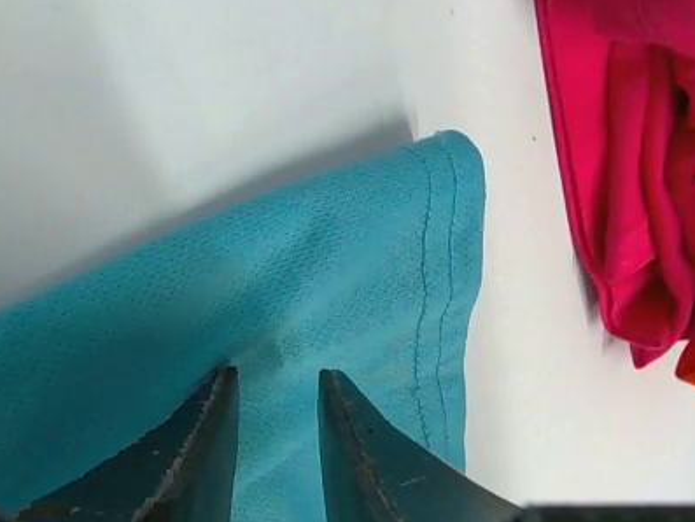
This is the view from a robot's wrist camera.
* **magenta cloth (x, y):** (x=657, y=93)
